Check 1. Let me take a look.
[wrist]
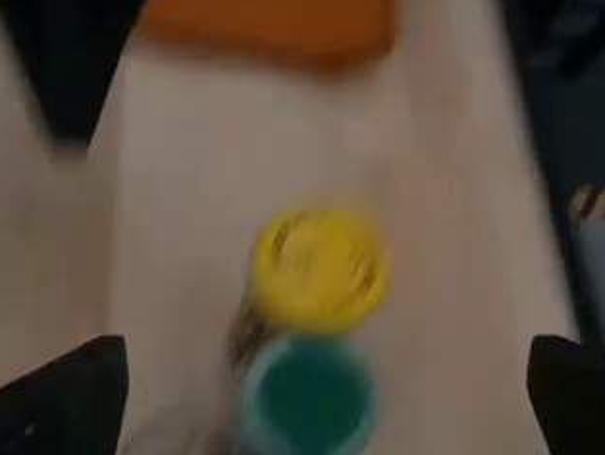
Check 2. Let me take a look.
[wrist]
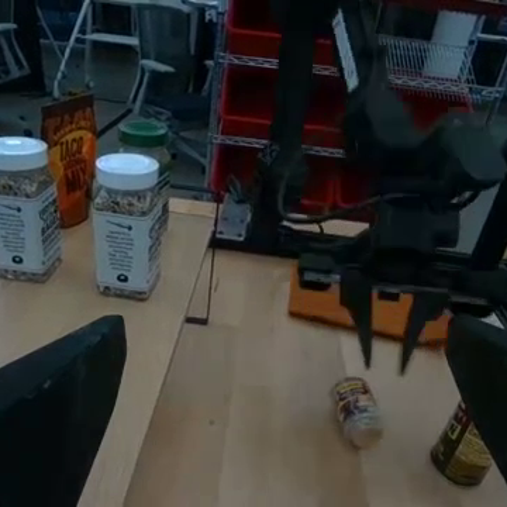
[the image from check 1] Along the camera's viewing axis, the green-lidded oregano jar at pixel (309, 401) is 0.18 meters out.
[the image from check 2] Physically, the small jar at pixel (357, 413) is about 0.07 meters in length.
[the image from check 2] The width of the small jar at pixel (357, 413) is 0.04 meters.
